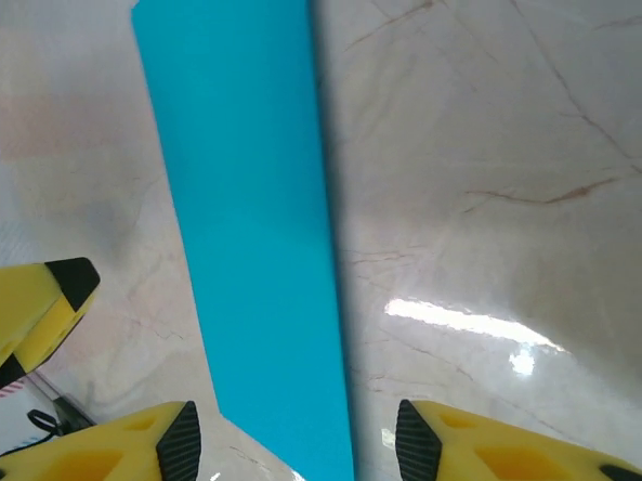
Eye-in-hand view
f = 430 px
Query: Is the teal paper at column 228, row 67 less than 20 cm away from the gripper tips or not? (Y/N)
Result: Y
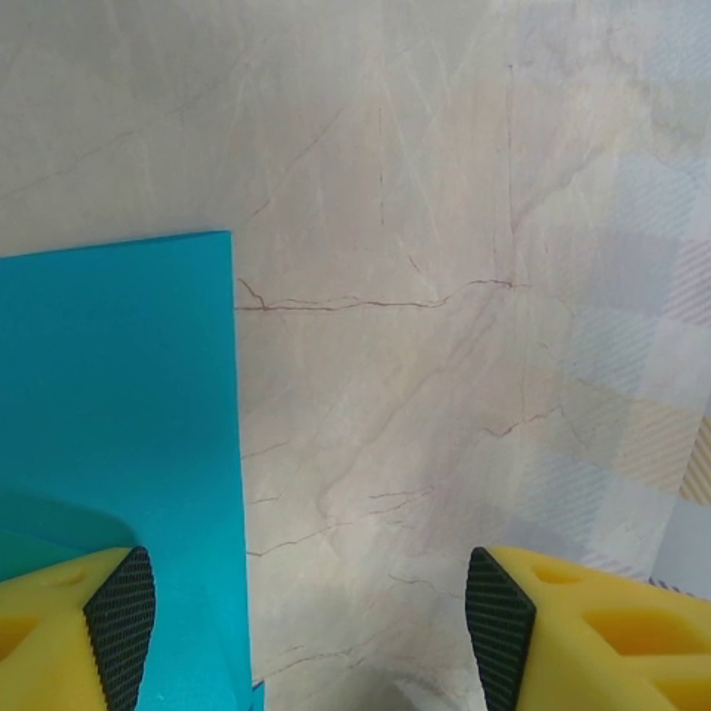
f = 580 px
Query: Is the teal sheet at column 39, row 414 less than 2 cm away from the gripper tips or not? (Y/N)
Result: N
